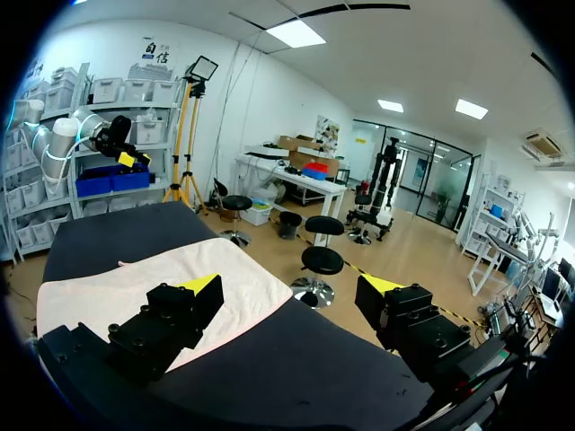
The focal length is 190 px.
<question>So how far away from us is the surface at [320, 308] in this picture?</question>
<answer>about 128 cm</answer>
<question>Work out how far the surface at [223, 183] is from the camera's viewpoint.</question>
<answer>about 259 cm</answer>
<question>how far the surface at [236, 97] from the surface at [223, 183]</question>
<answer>about 127 cm</answer>
